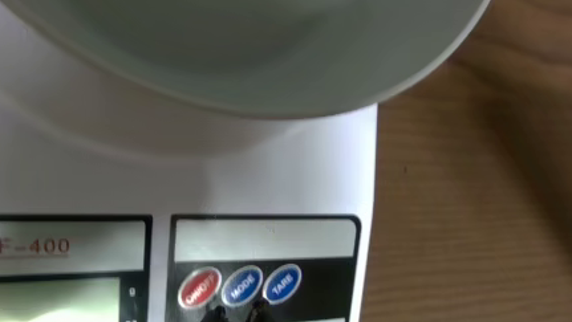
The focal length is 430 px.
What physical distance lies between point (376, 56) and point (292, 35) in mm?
32

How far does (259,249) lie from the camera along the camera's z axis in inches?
5.53

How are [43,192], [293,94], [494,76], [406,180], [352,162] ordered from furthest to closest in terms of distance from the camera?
[494,76] → [406,180] → [352,162] → [43,192] → [293,94]

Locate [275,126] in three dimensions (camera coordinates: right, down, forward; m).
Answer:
(-0.004, -0.011, 0.139)

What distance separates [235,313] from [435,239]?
0.342 feet

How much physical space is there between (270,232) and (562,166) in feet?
0.58

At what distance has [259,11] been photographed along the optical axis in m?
0.12

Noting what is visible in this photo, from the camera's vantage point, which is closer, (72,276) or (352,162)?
(72,276)

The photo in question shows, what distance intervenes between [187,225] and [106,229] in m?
0.02

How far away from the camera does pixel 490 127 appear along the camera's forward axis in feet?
0.71

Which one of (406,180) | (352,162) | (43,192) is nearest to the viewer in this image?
(43,192)

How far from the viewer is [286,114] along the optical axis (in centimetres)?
7.2

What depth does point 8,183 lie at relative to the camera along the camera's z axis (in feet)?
0.35

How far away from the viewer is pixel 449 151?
0.20 metres

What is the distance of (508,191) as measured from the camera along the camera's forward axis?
0.721ft

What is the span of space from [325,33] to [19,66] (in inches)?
3.16

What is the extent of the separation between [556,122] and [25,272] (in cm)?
24.9

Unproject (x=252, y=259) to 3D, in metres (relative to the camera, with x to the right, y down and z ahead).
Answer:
(-0.011, 0.032, 0.140)

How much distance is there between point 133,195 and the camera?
0.400 feet

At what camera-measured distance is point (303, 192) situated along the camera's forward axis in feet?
0.48

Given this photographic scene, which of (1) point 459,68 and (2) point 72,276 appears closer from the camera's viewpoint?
(2) point 72,276

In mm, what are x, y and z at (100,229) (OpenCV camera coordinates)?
(-54, 20, 118)

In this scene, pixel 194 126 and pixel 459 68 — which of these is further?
pixel 459 68
